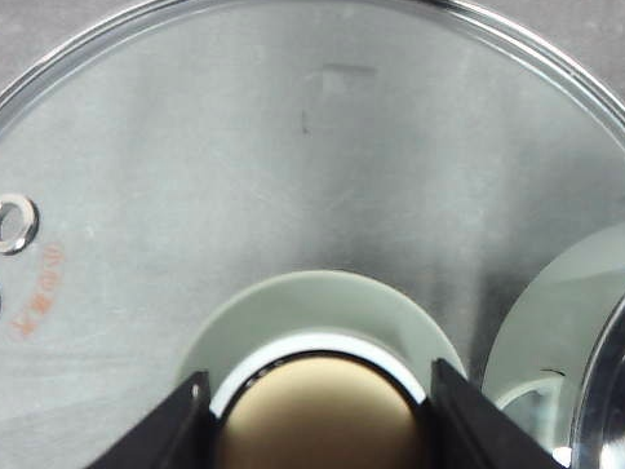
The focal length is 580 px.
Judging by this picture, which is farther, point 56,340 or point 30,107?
point 56,340

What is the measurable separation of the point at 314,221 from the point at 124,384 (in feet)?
0.52

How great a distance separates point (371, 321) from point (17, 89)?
135mm

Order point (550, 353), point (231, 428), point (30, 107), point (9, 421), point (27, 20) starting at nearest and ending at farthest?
point (231, 428) < point (30, 107) < point (550, 353) < point (9, 421) < point (27, 20)

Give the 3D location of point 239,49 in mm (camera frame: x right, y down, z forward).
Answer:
(-50, -126, 405)

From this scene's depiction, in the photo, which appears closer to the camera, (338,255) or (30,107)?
(30,107)

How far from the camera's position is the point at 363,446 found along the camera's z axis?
0.09m

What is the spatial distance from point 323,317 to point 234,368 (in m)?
0.02

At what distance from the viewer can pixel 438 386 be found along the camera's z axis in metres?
0.10

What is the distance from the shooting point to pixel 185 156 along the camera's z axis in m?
0.40

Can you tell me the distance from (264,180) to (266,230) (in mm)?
34

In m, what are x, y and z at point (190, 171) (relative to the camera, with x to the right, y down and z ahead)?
(-0.081, -0.042, 0.394)

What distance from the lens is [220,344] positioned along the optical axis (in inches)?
4.69

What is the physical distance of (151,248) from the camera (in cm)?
38.8

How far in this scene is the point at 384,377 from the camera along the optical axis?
3.85 inches

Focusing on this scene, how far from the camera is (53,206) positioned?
1.283ft

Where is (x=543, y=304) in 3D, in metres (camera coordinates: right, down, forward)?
(0.131, 0.040, 0.329)

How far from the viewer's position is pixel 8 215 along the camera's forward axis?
0.39m

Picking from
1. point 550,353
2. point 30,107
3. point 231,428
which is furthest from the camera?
point 550,353

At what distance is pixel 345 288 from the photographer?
0.402 ft

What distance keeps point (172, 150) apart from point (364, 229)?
13.9cm

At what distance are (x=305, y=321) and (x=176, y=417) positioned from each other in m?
0.03
